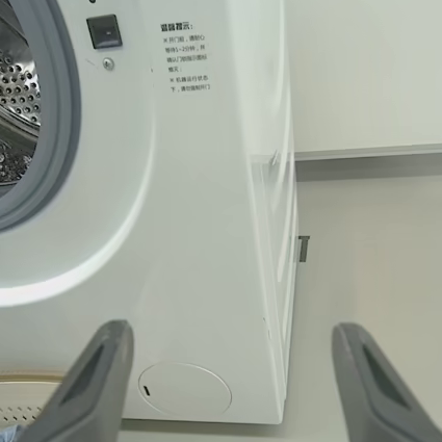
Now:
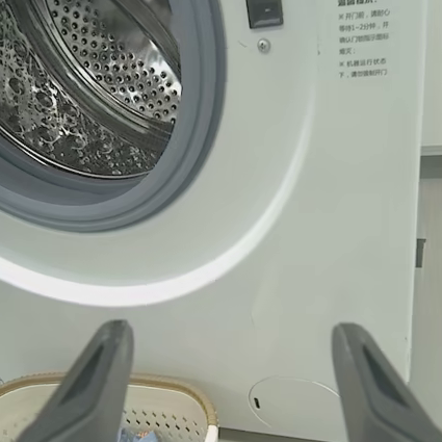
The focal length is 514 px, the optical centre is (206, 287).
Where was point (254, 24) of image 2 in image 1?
[97, 45]
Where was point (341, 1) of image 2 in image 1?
[164, 27]
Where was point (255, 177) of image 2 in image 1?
[116, 180]
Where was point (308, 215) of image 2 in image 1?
[164, 214]
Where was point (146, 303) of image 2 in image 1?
[26, 301]
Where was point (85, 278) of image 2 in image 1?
out of view
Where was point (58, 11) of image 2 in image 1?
out of view
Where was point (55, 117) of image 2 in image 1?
out of view
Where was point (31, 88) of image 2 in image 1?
out of view
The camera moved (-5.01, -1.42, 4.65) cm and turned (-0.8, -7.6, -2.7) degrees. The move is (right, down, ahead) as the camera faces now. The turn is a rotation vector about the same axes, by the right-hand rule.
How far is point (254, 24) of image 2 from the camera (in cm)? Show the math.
In image 1: (97, 45)
Lens distortion: small
With the camera's turn undone = (97, 45) rotated by (0.8, 7.6, 2.7) degrees = (178, 37)
Shift in x = 178 - 254 = -76 px
Pixels from centre = 178 - 206 = -28 px
Depth = (focal length · move right - pixels from centre · move ahead) / shift = (514 · (-5.01) - (-28) · 4.65) / (-76) = (-2575.14 - (-130.2)) / (-76) = -2444.94 / (-76) = 32.2 cm
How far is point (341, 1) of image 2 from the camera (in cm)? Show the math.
In image 1: (164, 27)
Lens distortion: small
With the camera's turn undone = (164, 27) rotated by (0.8, 7.6, 2.7) degrees = (245, 18)
Shift in x = 245 - 341 = -96 px
Pixels from centre = 245 - 206 = 39 px
Depth = (focal length · move right - pixels from centre · move ahead) / shift = (514 · (-5.01) - 39 · 4.65) / (-96) = (-2575.14 - 181.35) / (-96) = -2756.49 / (-96) = 28.7 cm
